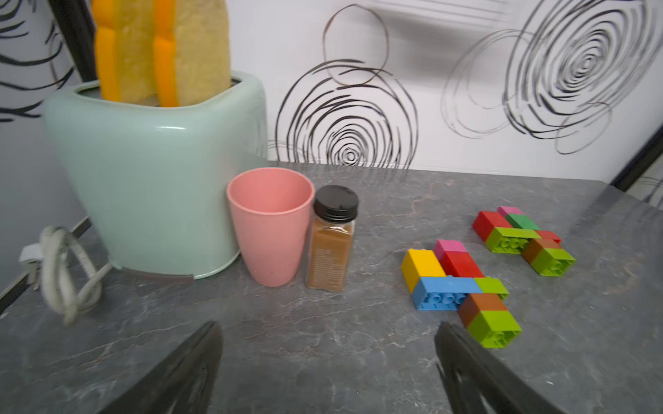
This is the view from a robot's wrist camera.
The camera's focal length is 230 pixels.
In the actual world, the mint toaster @ (154, 171) is how far from the pink cup @ (269, 223)?
a: 3.6 in
b: 2.0 in
=> a
the spice jar, width
a: 1.6 in
b: 0.7 in
=> a
Length of the spice jar (longest side)?
a: 9.3 in
b: 4.3 in
=> b
